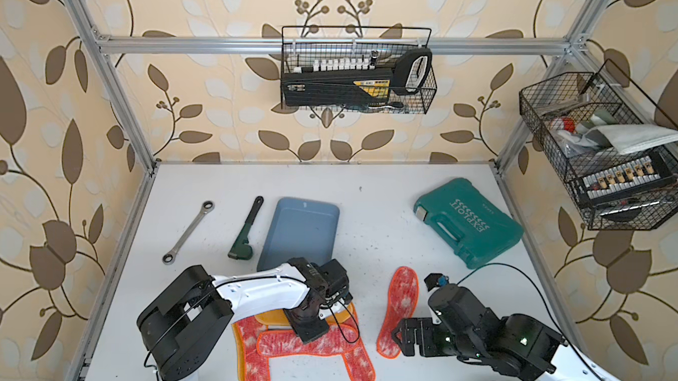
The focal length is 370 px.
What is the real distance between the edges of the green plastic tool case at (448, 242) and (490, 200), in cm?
17.6
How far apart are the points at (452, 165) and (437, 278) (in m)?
0.647
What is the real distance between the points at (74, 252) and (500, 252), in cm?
107.0
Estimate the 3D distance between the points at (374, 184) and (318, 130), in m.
0.245
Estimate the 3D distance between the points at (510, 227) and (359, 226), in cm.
41.2
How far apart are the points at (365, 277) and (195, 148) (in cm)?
68.7
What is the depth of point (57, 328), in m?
0.837
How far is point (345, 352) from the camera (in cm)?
84.3
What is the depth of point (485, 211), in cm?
103.9
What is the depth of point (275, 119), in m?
1.124
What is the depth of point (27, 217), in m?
0.736
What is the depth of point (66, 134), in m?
0.854
